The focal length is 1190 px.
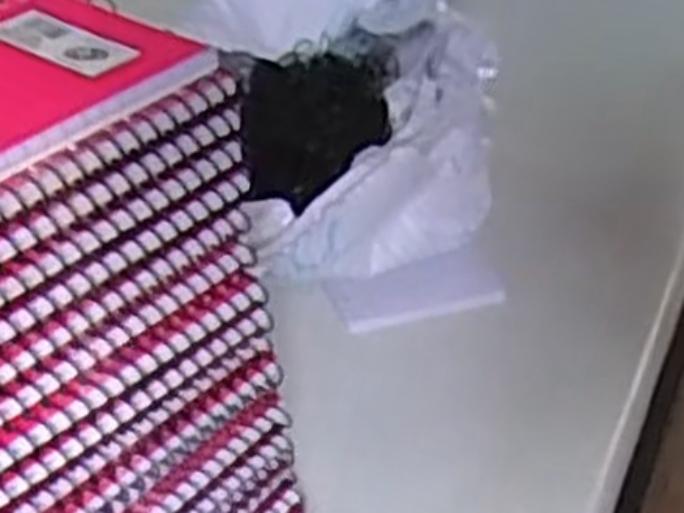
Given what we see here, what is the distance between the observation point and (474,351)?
0.554 metres

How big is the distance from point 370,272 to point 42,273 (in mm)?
260

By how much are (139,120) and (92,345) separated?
0.065m

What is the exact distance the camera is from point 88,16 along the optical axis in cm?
36.1

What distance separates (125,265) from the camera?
333mm

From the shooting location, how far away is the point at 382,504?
47.7 centimetres

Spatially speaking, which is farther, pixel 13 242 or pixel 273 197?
pixel 273 197

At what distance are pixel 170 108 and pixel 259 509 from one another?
0.168 m

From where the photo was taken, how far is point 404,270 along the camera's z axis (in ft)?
1.835

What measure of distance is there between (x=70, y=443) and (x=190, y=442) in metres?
0.049

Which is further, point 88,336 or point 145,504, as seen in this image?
point 145,504

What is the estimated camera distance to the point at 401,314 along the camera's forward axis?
1.831 ft

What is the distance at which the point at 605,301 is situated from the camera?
1.951 ft

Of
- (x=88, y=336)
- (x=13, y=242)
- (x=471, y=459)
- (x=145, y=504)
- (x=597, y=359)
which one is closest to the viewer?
(x=13, y=242)

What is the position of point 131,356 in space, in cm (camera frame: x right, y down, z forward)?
(-6.1, 2.9, 34.3)

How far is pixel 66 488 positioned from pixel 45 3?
147 mm

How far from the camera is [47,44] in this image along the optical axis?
34.1 cm

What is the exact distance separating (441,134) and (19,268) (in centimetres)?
29.0

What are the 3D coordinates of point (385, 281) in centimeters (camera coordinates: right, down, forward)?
(2.0, 1.2, 55.6)

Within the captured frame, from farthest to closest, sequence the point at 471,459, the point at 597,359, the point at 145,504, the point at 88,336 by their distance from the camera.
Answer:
the point at 597,359
the point at 471,459
the point at 145,504
the point at 88,336

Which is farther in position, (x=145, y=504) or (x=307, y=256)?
(x=307, y=256)

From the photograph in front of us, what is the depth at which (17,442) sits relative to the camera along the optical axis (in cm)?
32.1

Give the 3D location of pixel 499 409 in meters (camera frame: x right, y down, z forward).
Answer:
(0.070, 0.068, 0.529)
